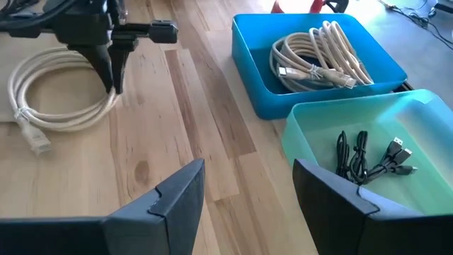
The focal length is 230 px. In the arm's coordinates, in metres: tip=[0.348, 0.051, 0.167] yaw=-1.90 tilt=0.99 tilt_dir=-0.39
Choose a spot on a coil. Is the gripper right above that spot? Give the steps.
Coil: pixel (49, 106)
Going straight down, the gripper lands at: (224, 238)
Offset right in the image ≈ -0.245 m
Offset up in the image ≈ 0.157 m
Image right, in the arm's axes = (cos(yaw), sin(yaw)) = (cos(-1.90), sin(-1.90)) = (-0.323, -0.946)
Image up, in the arm's axes = (-sin(yaw), cos(yaw)) = (0.946, -0.323)
Move = offset right · image right + offset up · image up = -0.245 · (-0.323, -0.946) + 0.157 · (0.946, -0.323) = (0.228, 0.181) m
Target = tip + move = (0.348, 0.051) + (0.228, 0.181) = (0.576, 0.232) m
Length of the move = √(0.228² + 0.181²) = 0.291 m
Lined up (within 0.02 m)? 0.291 ≥ 0.02, so no
